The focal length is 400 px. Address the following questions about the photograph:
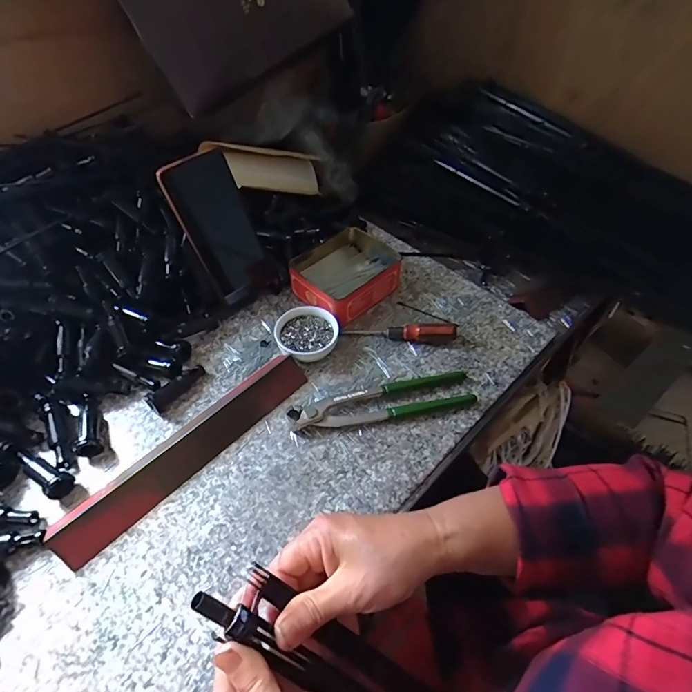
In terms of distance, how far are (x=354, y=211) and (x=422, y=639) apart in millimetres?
600

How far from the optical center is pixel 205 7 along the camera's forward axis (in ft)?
1.536

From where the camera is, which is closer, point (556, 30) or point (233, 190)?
point (233, 190)

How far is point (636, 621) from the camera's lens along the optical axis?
0.198 meters

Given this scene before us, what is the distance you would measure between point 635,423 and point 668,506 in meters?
1.132

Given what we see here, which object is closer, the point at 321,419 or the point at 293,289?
the point at 321,419

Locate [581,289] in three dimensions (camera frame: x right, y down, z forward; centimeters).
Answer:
(33.4, -8.1, 56.2)

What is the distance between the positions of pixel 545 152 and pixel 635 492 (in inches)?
19.63

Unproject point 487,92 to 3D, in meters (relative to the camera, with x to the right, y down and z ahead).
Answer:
(0.238, -0.425, 0.666)

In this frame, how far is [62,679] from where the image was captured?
0.285 metres

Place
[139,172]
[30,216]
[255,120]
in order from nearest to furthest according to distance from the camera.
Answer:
1. [30,216]
2. [139,172]
3. [255,120]

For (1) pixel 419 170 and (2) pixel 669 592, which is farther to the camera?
(1) pixel 419 170

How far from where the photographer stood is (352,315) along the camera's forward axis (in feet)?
1.614

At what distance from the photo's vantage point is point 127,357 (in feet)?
1.427

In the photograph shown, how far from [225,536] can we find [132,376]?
0.204 metres

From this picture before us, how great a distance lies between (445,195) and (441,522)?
50.4cm

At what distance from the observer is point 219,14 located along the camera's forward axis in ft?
1.568

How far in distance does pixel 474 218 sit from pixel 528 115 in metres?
0.193

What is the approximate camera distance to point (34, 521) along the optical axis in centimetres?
34.7

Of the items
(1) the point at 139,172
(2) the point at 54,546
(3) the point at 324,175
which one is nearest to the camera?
(2) the point at 54,546

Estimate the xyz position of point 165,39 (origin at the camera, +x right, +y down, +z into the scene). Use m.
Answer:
(-0.211, -0.359, 0.465)

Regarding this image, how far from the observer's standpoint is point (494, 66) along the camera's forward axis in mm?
770

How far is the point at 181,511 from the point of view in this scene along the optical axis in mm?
358
